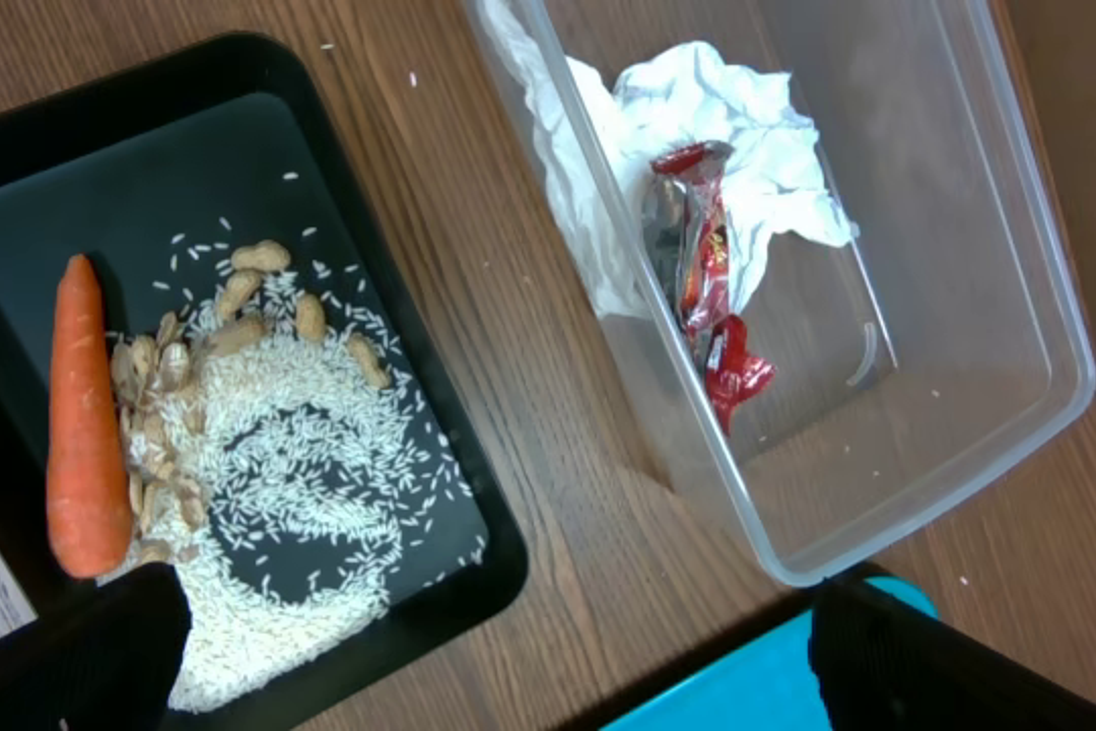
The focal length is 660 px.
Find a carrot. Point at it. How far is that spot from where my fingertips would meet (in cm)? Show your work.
Where the fingertips would meet: pixel (496, 601), depth ≈ 9.5 cm
Carrot: pixel (90, 518), depth ≈ 26.8 cm
Forward = object depth - fingertip depth = 26.8 - 9.5 = 17.3 cm
Right of the fingertips ≈ -16.8 cm
Down from the fingertips ≈ 2.8 cm
Distance = √(forward² + right² + down²) = √(17.3² + (-16.8)² + 2.8²) = 24.3 cm
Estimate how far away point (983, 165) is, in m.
0.300
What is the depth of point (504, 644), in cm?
34.3
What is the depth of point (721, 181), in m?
0.310
